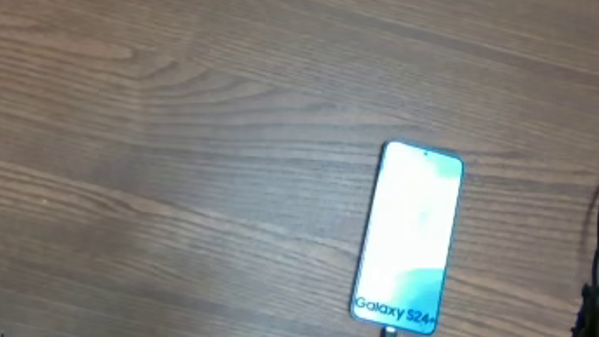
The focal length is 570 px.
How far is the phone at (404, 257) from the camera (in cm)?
49.1
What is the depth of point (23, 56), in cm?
48.4
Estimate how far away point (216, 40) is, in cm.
50.9
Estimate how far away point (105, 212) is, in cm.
46.8
